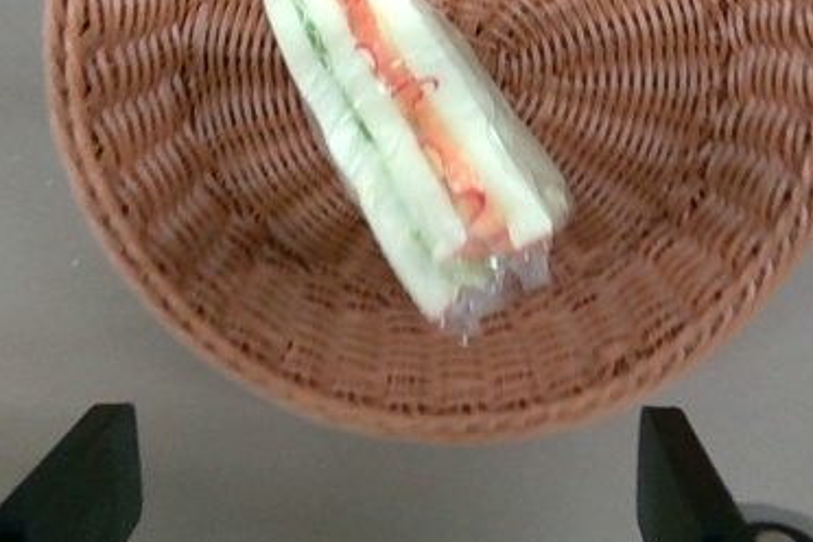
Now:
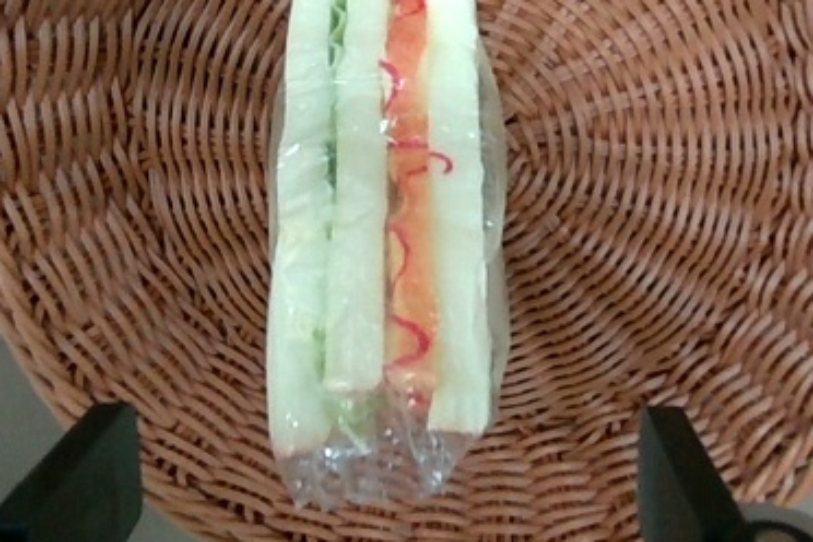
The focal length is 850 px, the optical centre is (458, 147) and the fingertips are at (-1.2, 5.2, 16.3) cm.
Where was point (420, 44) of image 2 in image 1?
[372, 17]
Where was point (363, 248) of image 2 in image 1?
[410, 165]
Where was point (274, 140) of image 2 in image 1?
[314, 126]
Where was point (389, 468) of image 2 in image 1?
[506, 287]
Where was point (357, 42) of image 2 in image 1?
[334, 43]
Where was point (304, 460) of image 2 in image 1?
[452, 310]
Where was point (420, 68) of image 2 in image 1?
[381, 32]
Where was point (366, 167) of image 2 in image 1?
[383, 116]
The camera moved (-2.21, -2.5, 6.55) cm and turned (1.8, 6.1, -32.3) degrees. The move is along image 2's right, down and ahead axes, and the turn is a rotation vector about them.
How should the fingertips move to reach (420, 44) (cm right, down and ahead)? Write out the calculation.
Match in image 1: (372, 17)
Lens distortion: small
Corrected for the turn = (372, 17) rotated by (-1.8, -6.1, 32.3) degrees = (361, -9)
Shift in x = 361 - 420 = -59 px
Pixels from centre = 361 - 458 = -97 px
Depth = (focal length × move right - pixels from centre × move ahead) / shift = (850 × (-2.21) - (-97) × 6.55) / (-59) = (-1878.5 - (-635.35)) / (-59) = -1243.15 / (-59) = 21.1 cm
Right of the camera = (x - centre x) × depth / focal length = (420 - 458) × 21.1 / 850 = -0.9 cm
Down from the camera = (y - centre y) × depth / focal length = (44 - 147) × 21.1 / 850 = -2.6 cm
Offset = (right, down, depth) - fingertips = (-0.9, -2.6, 21.1) - (-1.2, 5.2, 16.3) = (0.3, -7.8, 4.8) cm
Between the fingers? no
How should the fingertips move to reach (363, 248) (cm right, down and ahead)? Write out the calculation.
Match in image 1: (410, 165)
Lens distortion: small
Corrected for the turn = (410, 165) rotated by (-1.8, -6.1, 32.3) degrees = (313, 137)
Shift in y = 137 - 248 = -111 px
Pixels from centre = 137 - 147 = -10 px
Depth = (focal length × move down - pixels from centre × move ahead) / shift = (850 × (-2.5) - (-10) × 6.55) / (-111) = (-2125 - (-65.5)) / (-111) = -2059.5 / (-111) = 18.6 cm
Right of the camera = (x - centre x) × depth / focal length = (363 - 458) × 18.6 / 850 = -2.1 cm
Down from the camera = (y - centre y) × depth / focal length = (248 - 147) × 18.6 / 850 = 2.2 cm
Offset = (right, down, depth) - fingertips = (-2.1, 2.2, 18.6) - (-1.2, 5.2, 16.3) = (-0.9, -3.0, 2.3) cm
Between the fingers? no
